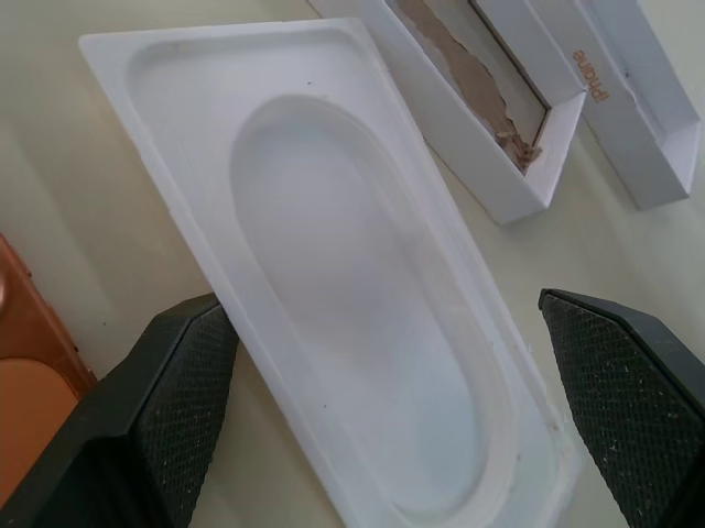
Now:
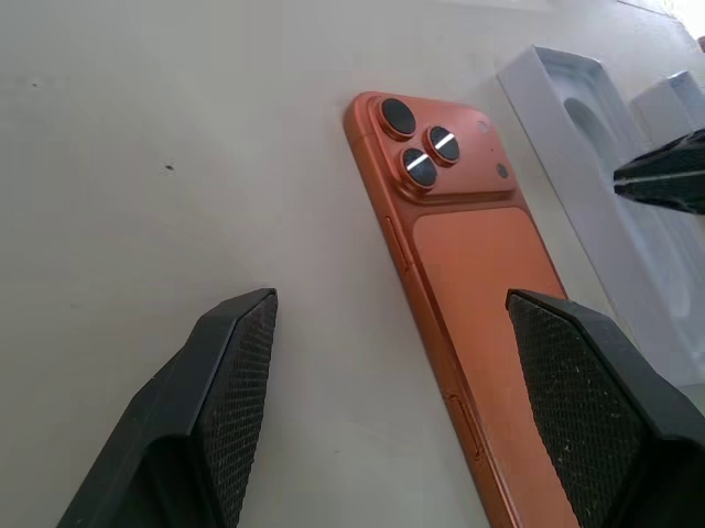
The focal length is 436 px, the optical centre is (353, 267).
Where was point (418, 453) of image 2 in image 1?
out of view
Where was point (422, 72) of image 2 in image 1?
out of view
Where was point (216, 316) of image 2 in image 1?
on the gripper
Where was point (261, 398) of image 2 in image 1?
on the gripper
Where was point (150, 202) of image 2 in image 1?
out of view
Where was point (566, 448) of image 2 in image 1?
on the gripper
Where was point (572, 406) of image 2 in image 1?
on the gripper
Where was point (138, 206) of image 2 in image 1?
out of view
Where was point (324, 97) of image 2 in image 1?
out of view
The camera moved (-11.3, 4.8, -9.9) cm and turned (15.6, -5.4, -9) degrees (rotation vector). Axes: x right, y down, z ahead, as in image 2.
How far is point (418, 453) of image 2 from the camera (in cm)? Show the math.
Match in image 1: out of view, so can't triangulate
Depth ≈ 11.8 cm
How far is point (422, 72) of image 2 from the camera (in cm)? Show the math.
Match in image 1: out of view, so can't triangulate
Depth ≈ 19.5 cm
